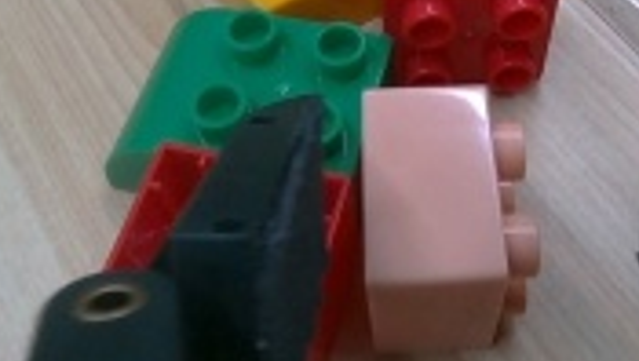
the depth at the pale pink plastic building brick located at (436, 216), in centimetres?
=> 11.1 centimetres
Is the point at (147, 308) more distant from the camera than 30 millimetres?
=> yes
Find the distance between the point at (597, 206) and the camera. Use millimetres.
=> 142 millimetres
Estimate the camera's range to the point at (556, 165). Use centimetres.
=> 14.7 centimetres
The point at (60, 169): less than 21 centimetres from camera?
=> yes
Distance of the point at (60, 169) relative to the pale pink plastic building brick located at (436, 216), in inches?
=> 3.2 inches
